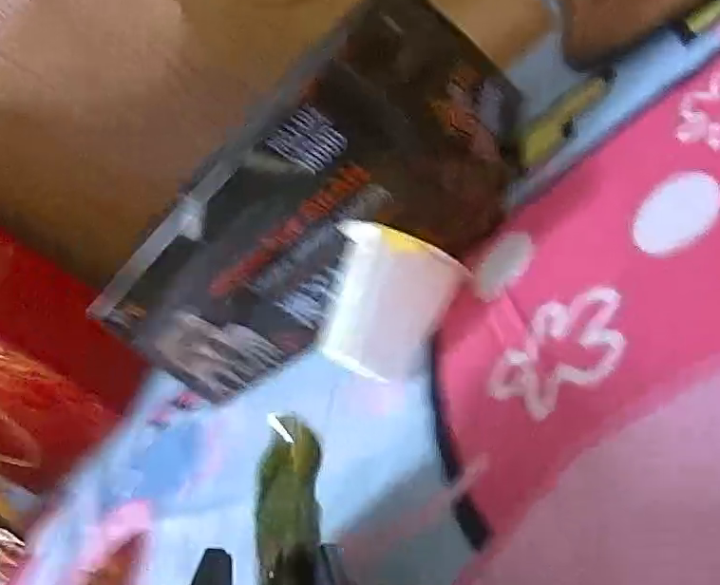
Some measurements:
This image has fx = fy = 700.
The camera sees the spot at <713, 143> at a depth of 0.174 m.
Of the spot at <387, 62> and the small olive-green snack packet at <288, 519>, the shallower in depth is the small olive-green snack packet at <288, 519>.
The estimated distance from the small olive-green snack packet at <288, 519> to the spot at <137, 143> is 0.405 m.
In this image, the depth of the spot at <493, 218> is roughly 0.247 m.
Between the spot at <387, 62> and the spot at <407, 8>, the distance is 0.054 m.
Given the spot at <137, 143> and the spot at <407, 8>, the farther one from the lens is the spot at <137, 143>.
Along the camera's viewing axis, the spot at <687, 352> is 0.141 m out.
